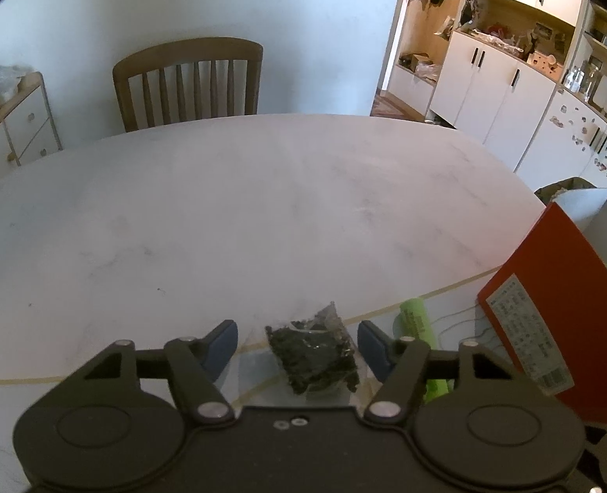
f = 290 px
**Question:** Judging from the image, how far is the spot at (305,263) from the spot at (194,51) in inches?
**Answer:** Approximately 32.2 inches

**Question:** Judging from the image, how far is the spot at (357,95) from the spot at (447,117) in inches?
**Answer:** Approximately 56.3 inches

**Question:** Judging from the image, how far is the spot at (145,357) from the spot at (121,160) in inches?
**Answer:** Approximately 11.0 inches

